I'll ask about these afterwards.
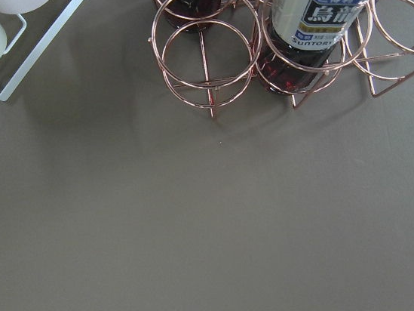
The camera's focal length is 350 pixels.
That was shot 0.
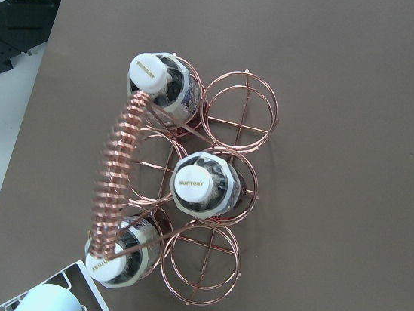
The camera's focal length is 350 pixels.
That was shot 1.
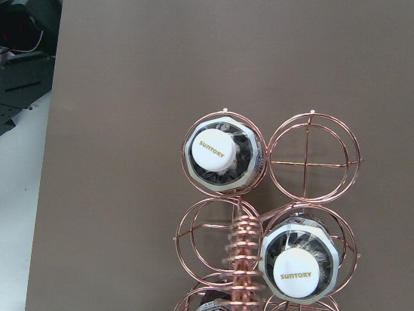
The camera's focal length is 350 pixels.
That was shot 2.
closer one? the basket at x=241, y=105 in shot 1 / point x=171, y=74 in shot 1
point x=171, y=74 in shot 1
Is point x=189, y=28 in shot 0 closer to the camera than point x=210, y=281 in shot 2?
Yes.
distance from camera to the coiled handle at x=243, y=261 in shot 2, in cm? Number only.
29.9
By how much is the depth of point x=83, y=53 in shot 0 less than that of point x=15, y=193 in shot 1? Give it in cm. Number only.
13.7
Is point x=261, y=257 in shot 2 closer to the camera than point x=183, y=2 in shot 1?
Yes.
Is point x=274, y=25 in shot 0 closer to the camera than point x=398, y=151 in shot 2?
Yes.
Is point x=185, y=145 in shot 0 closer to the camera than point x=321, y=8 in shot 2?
Yes.
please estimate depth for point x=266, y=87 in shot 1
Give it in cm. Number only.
50.4
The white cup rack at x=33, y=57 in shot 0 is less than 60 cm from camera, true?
Yes.
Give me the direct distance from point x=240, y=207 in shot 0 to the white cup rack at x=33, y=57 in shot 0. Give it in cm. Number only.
28.2
